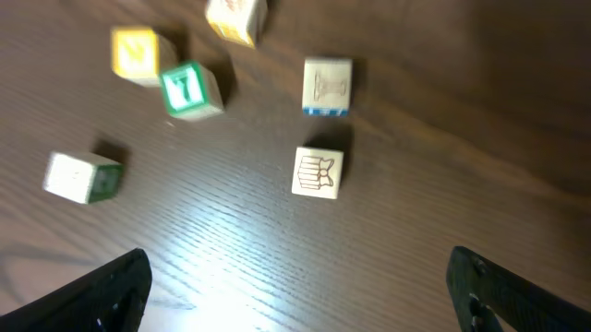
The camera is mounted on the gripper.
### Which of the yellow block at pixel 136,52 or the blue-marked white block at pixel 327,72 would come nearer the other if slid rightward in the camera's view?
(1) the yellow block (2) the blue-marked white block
(1)

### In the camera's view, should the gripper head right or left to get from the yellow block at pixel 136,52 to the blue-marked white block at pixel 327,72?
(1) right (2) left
(1)

